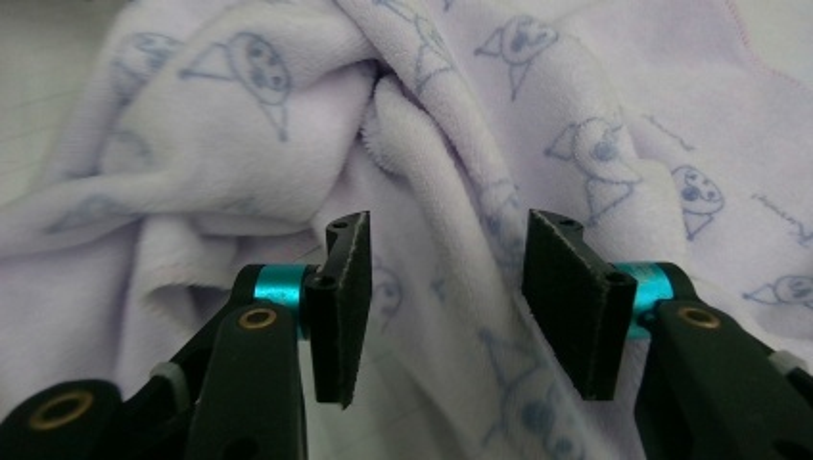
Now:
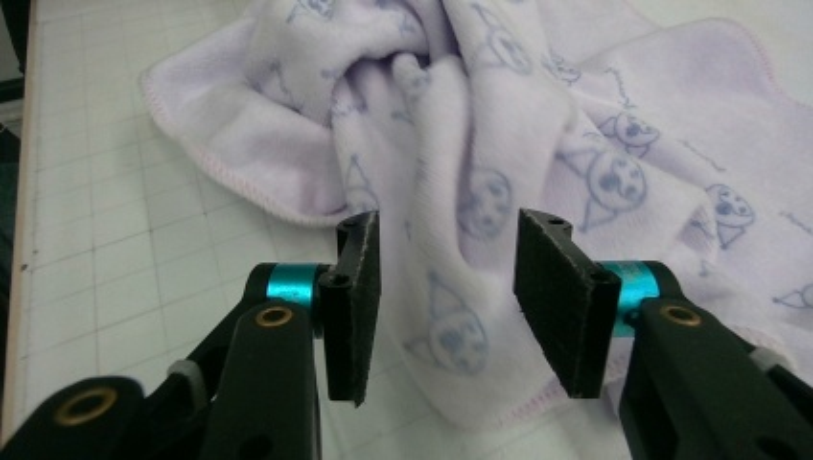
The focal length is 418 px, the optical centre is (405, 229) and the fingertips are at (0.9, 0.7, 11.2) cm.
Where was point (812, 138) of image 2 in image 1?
[787, 111]
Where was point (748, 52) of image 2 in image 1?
[721, 14]
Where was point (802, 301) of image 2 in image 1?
[774, 297]
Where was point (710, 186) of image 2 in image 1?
[676, 169]
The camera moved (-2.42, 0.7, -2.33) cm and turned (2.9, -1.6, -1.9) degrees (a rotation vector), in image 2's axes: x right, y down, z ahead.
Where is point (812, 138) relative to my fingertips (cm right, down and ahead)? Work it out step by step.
In image 1: (787, 111)
Lens distortion: small
Corrected for the turn = (787, 111) rotated by (-2.9, 1.6, 1.9) degrees = (807, 144)
Parallax in y = 144 − 138 = 6 px, too small to triangulate
Depth by eye ≈ 21.5 cm
Right of the camera = (x − centre x) × depth / focal length = (812 − 405) × 21.5 / 418 = 20.9 cm
Down from the camera = (y − centre y) × depth / focal length = (138 − 229) × 21.5 / 418 = -4.7 cm
Offset = (right, down, depth) − fingertips = (20.9, -4.7, 21.5) − (0.9, 0.7, 11.2) = (20.0, -5.4, 10.3) cm
Between the fingers? no
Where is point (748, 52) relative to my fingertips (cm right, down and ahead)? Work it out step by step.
In image 1: (721, 14)
Lens distortion: small
Corrected for the turn = (721, 14) rotated by (-2.9, 1.6, 1.9) degrees = (739, 46)
Parallax in x = 739 − 748 = -9 px, too small to triangulate
Depth by eye ≈ 22.5 cm
Right of the camera ≈ 18.6 cm
Down from the camera ≈ -9.6 cm
Offset = (right, down, depth) − fingertips = (18.6, -9.6, 22.5) − (0.9, 0.7, 11.2) = (17.7, -10.3, 11.3) cm
Between the fingers? no
